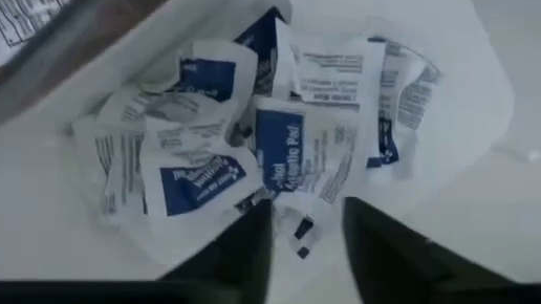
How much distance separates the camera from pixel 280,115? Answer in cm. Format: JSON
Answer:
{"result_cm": 11.4}
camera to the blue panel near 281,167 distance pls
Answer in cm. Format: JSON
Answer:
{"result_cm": 11.8}
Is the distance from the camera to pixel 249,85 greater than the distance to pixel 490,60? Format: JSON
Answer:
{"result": false}
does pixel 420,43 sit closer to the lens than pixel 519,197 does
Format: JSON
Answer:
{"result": true}
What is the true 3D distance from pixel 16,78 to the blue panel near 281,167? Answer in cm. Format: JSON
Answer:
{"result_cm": 10.4}
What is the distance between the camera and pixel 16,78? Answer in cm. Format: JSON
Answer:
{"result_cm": 12.5}
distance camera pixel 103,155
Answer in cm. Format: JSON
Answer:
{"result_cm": 13.4}
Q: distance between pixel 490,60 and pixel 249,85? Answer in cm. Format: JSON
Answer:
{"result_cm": 10.8}
